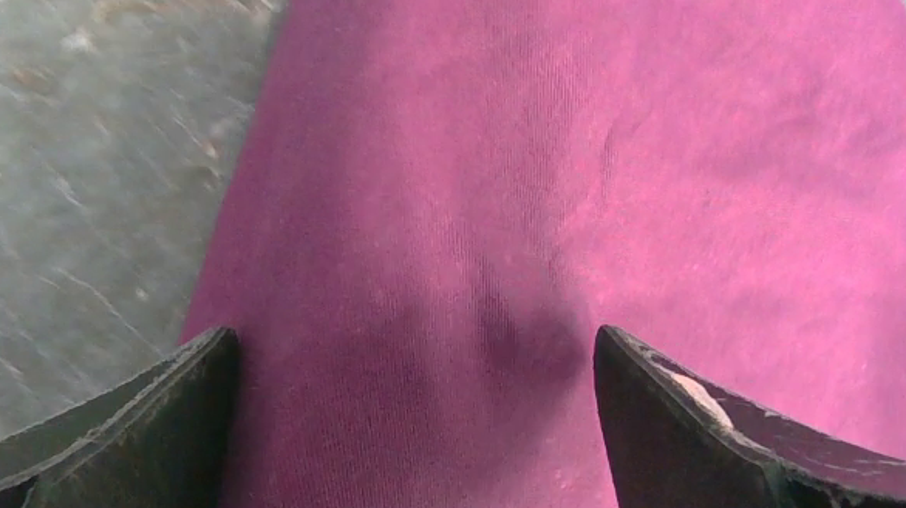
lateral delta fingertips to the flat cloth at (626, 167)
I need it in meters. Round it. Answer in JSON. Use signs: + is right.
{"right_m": 0.06}

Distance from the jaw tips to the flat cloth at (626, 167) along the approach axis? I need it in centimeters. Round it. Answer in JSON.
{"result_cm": 7}

